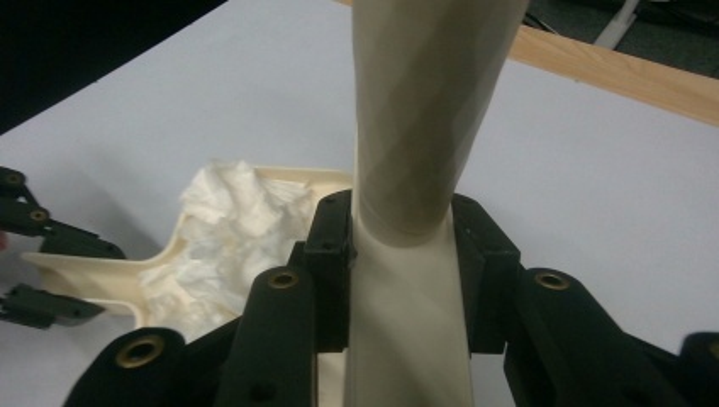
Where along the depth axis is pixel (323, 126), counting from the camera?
12.5 in
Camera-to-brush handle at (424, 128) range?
2.3 in
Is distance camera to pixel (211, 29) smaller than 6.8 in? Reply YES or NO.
NO
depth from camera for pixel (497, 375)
7.9 in
